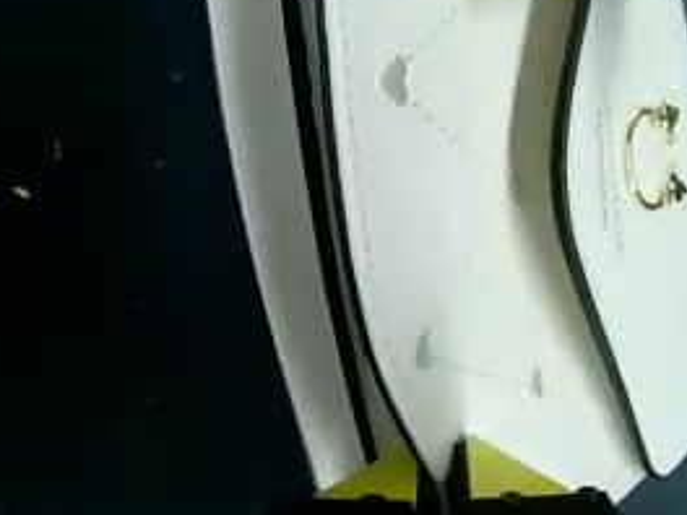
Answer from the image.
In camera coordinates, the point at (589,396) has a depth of 130 mm.
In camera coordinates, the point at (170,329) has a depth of 108 mm.
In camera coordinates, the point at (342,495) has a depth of 87 mm.
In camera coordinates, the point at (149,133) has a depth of 104 mm.
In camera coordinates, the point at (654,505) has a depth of 233 mm.
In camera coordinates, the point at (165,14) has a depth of 104 mm.
